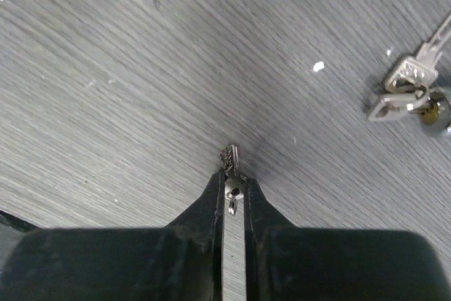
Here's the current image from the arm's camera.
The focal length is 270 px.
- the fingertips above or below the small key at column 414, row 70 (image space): below
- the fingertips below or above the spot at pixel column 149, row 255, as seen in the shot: above
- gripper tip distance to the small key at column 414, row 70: 0.099 m
